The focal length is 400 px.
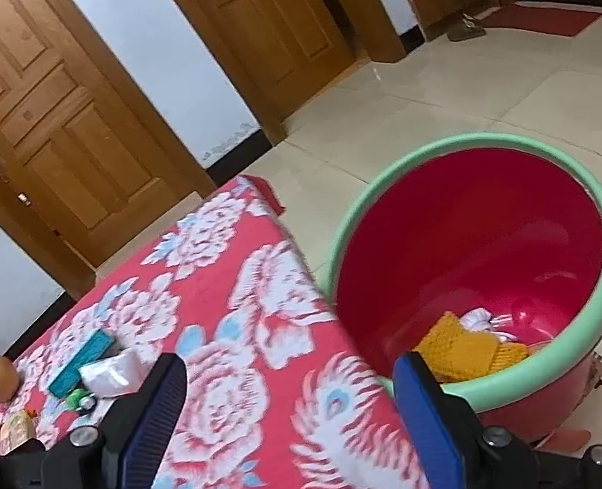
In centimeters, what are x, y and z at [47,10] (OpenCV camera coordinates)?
(-122.6, -116.8, 137.8)

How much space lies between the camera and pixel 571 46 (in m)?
1.336

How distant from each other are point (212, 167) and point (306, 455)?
185.0 cm

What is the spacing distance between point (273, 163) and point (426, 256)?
154.1 cm

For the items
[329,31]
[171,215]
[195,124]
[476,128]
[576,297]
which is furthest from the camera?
[329,31]

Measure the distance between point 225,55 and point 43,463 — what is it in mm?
1920

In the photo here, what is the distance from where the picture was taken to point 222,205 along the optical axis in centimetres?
47.3

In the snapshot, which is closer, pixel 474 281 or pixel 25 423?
pixel 25 423

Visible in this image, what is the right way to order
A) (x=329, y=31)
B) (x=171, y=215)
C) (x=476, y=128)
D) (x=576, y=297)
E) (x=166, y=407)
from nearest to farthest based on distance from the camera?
1. (x=166, y=407)
2. (x=576, y=297)
3. (x=476, y=128)
4. (x=171, y=215)
5. (x=329, y=31)

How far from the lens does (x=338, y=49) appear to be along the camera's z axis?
2.269 meters

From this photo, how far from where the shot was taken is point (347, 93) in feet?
6.716

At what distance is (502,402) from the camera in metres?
0.177

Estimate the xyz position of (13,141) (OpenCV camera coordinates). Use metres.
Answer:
(-1.511, -0.564, 1.623)

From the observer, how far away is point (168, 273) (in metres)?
0.421

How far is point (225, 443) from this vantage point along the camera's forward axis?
225 millimetres

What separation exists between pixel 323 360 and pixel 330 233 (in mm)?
1037

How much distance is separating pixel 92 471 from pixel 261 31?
2295mm

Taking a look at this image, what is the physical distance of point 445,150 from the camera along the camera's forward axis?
0.339 m

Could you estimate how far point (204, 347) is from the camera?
30.2 cm

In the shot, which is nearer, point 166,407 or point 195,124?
point 166,407

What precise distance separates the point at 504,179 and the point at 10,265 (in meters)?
2.138

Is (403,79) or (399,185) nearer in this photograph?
(399,185)

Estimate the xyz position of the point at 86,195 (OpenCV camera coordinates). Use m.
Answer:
(-1.171, -0.276, 1.919)
